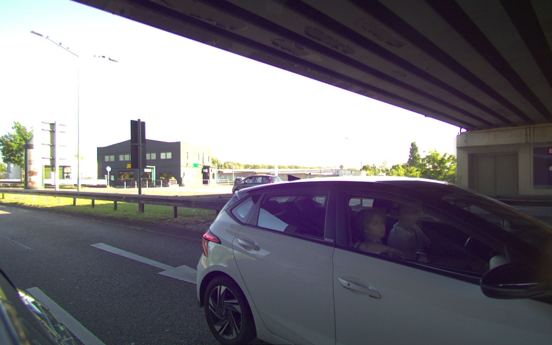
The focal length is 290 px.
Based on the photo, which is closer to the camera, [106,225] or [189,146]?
[106,225]

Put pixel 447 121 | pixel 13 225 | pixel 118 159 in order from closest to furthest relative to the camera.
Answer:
pixel 13 225
pixel 447 121
pixel 118 159

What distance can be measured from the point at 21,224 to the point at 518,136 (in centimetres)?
2713

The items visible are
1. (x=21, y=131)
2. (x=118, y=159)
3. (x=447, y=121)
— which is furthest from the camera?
(x=118, y=159)

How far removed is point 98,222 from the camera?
9.70 metres

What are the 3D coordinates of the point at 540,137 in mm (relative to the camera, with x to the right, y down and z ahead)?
(17439, -2164, 18575)

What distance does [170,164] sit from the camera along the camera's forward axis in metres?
48.2

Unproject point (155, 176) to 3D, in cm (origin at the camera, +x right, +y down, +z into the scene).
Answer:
(-1984, 76, 4910)

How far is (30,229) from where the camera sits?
8.69 meters

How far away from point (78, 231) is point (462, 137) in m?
24.1

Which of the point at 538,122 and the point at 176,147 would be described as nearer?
the point at 538,122

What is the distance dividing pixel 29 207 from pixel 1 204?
498 centimetres

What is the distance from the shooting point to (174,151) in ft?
158

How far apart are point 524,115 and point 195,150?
4500cm

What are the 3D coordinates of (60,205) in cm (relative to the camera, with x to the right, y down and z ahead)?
(-1037, 163, 1409)

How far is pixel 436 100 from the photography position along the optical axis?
593 inches

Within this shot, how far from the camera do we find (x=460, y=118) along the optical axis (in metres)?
18.0

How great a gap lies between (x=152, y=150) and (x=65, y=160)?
28.4m

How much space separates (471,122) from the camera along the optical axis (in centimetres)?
1914

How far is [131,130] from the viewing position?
1093cm

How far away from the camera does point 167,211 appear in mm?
11068

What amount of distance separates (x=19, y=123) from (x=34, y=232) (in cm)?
4814
